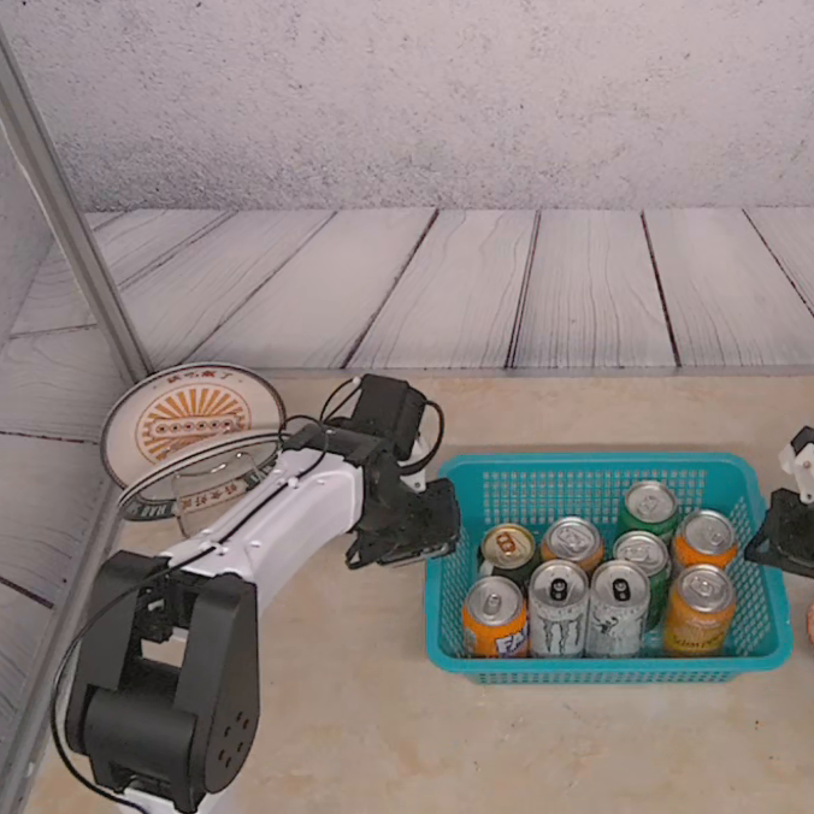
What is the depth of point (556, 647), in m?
0.886
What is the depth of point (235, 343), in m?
1.240
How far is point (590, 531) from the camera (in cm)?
92.9
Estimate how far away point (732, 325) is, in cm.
121.3
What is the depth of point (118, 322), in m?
1.179
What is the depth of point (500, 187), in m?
1.051
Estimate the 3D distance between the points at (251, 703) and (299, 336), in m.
0.755
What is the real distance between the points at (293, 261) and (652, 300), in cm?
45.9
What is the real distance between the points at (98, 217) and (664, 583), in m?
0.785
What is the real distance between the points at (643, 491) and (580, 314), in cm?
33.0
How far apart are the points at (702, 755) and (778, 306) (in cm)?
58.1
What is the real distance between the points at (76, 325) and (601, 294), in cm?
65.5
